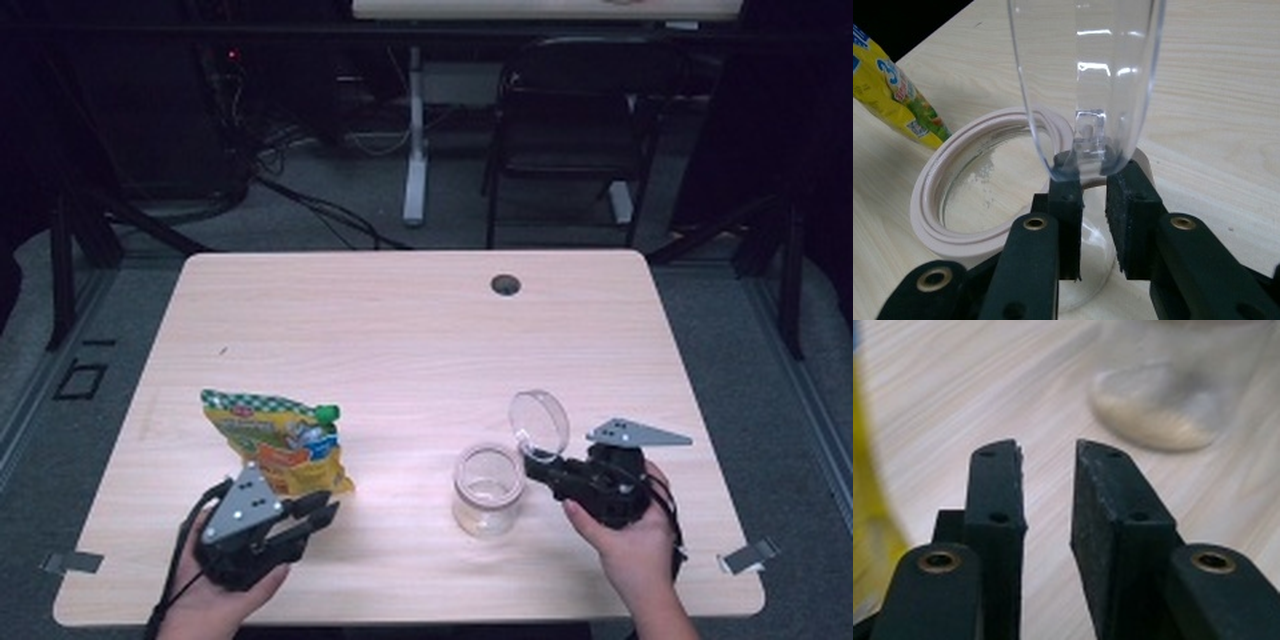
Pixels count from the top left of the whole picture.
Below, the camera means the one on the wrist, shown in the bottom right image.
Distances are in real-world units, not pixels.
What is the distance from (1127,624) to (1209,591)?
2.0cm

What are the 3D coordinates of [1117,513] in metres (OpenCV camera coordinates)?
(0.008, 0.005, 0.085)

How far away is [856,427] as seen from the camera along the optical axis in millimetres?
139

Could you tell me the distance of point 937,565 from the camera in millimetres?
73

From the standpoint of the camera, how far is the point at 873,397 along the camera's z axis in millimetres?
283

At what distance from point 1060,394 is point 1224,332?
0.330ft

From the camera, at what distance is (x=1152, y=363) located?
0.243m

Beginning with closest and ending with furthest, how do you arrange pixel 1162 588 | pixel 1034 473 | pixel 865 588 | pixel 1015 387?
pixel 1162 588, pixel 865 588, pixel 1034 473, pixel 1015 387

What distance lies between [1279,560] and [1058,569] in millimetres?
101

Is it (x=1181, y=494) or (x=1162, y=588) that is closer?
(x=1162, y=588)

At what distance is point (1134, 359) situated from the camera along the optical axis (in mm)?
245

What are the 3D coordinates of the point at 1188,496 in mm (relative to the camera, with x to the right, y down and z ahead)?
(59, 8, 262)

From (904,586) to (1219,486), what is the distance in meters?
0.224

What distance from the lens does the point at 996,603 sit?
3.19 inches

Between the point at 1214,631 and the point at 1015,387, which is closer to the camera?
the point at 1214,631

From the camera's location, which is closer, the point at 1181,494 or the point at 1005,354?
the point at 1181,494

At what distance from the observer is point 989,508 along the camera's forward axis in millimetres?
82

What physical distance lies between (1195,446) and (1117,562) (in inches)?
8.30

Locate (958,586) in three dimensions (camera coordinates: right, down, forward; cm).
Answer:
(-1.4, 1.4, 6.7)

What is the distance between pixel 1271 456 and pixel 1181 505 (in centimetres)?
6.5

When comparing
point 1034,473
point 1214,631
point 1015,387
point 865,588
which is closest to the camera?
point 1214,631

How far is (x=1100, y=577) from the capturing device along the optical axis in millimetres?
89

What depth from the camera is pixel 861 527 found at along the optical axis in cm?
15.3
